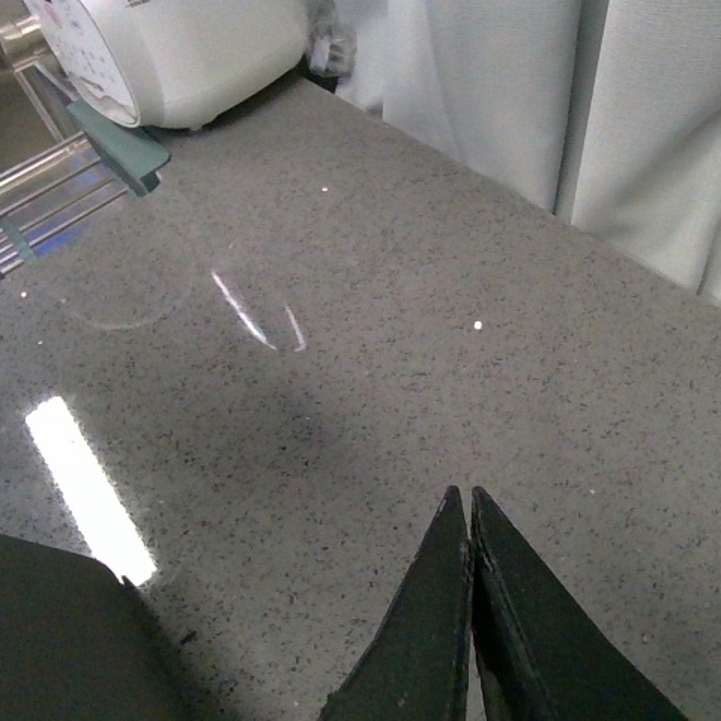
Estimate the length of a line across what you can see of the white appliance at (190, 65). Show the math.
Physical size: about 21.7 cm
Opposite edges: (62, 65), (296, 65)
Size in the image = 296 - 62 = 234 px
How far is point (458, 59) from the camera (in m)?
0.389
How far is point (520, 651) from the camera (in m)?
0.069
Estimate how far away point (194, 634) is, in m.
0.295
